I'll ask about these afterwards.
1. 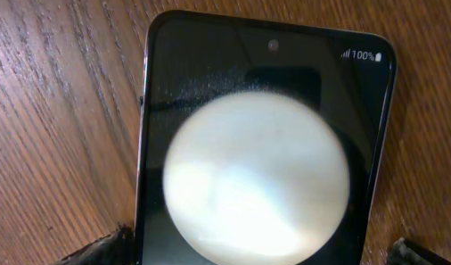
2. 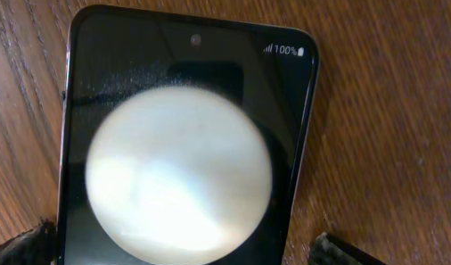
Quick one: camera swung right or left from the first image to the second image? right
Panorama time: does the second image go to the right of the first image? yes
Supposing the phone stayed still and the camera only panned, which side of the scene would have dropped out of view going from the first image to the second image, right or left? left
